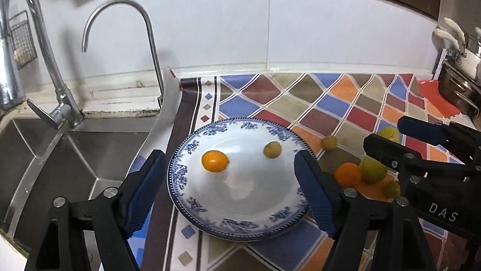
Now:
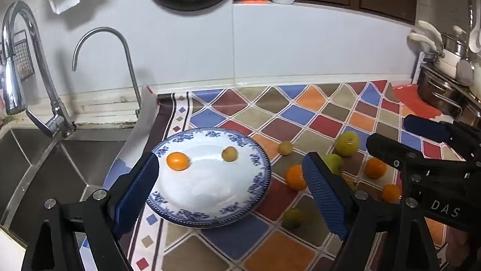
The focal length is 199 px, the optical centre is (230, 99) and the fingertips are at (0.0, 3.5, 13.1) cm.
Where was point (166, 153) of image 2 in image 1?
[198, 149]
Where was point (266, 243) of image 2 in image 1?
[319, 250]
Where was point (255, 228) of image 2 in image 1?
[308, 235]
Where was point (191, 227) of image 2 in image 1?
[239, 241]
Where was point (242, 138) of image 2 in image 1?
[282, 131]
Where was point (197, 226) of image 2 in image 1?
[246, 239]
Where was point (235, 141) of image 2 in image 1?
[275, 134]
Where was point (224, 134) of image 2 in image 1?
[262, 126]
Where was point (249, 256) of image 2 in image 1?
[303, 266]
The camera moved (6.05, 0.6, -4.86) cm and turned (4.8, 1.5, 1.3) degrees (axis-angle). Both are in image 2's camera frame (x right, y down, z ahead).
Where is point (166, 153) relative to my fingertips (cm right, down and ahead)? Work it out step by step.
Same point in image 1: (198, 149)
Lens distortion: too large to triangulate
Depth ≈ 35.0 cm
Right of the camera ≈ -11.8 cm
Down from the camera ≈ 9.9 cm
Offset = (right, down, depth) - fingertips = (-11.8, 9.9, 35.0) - (0.0, 3.5, 13.1) = (-11.8, 6.4, 21.9) cm
If I closed now, would that point be between the fingertips? no
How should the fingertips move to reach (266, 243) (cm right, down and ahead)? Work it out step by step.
Same point in image 1: (319, 250)
Lens distortion: too large to triangulate
Depth ≈ 20.6 cm
Right of the camera ≈ 4.7 cm
Down from the camera ≈ 18.5 cm
Offset = (right, down, depth) - fingertips = (4.7, 18.5, 20.6) - (0.0, 3.5, 13.1) = (4.7, 15.0, 7.5) cm
If I closed now, would that point be between the fingertips? no
